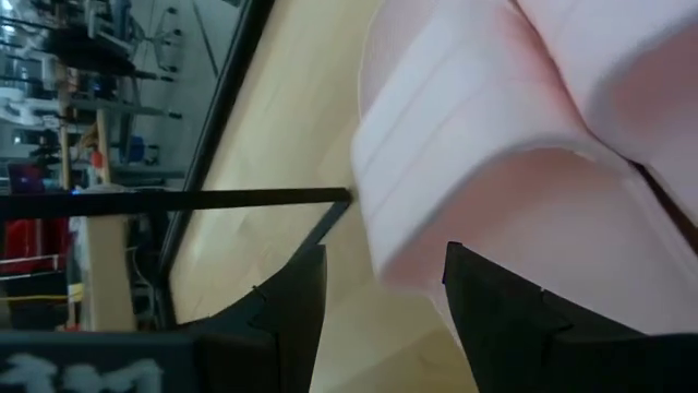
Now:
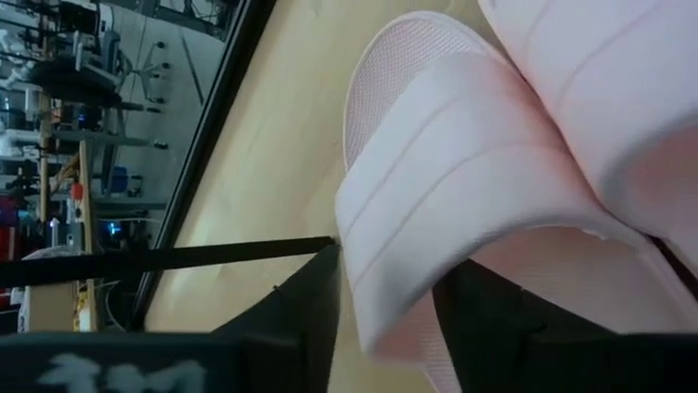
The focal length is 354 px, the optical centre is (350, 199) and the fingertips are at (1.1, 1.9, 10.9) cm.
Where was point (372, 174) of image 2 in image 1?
[384, 116]
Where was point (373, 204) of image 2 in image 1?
[388, 144]
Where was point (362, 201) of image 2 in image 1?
[378, 141]
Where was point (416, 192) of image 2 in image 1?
[423, 128]
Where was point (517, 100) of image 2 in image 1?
[520, 43]
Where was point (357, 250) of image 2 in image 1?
[374, 185]
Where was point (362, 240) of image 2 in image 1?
[379, 175]
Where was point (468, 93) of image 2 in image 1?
[475, 37]
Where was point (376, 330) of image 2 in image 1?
[387, 256]
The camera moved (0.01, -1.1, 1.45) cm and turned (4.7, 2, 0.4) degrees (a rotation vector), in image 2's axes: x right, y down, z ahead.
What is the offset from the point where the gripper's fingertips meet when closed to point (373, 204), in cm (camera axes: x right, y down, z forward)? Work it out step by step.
In image 1: (388, 144)
Lens distortion: small
Corrected for the turn = (388, 144) rotated by (-4.7, -2, -0.4) degrees = (375, 173)
Parallax in y = 173 - 204 = -31 px
Pixels from centre = 173 - 199 = -26 px
Depth = (focal length * move down - pixels from centre * move ahead) / parallax = (354 * (-1.1) - (-26) * 1.45) / (-31) = (-389.4 - (-37.7)) / (-31) = -351.7 / (-31) = 11.3 cm
Right of the camera = (x - centre x) * depth / focal length = (373 - 350) * 11.3 / 354 = 0.7 cm
Down from the camera = (y - centre y) * depth / focal length = (204 - 199) * 11.3 / 354 = 0.2 cm
Offset = (right, down, depth) - fingertips = (0.7, 0.2, 11.3) - (1.1, 1.9, 10.9) = (-0.4, -1.7, 0.4) cm
Would the fingertips close on that exact spot? maybe
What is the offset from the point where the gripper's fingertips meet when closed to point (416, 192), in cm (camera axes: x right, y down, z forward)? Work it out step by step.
In image 1: (423, 128)
Lens distortion: small
Corrected for the turn = (423, 128) rotated by (-4.7, -2, -0.4) degrees = (409, 158)
Parallax in y = 158 - 192 = -34 px
Pixels from centre = 158 - 199 = -41 px
Depth = (focal length * move down - pixels from centre * move ahead) / parallax = (354 * (-1.1) - (-41) * 1.45) / (-34) = (-389.4 - (-59.45)) / (-34) = -329.95 / (-34) = 9.7 cm
Right of the camera = (x - centre x) * depth / focal length = (416 - 350) * 9.7 / 354 = 1.8 cm
Down from the camera = (y - centre y) * depth / focal length = (192 - 199) * 9.7 / 354 = -0.2 cm
Offset = (right, down, depth) - fingertips = (1.8, -0.2, 9.7) - (1.1, 1.9, 10.9) = (0.7, -2.1, -1.2) cm
Would the fingertips close on that exact spot? no
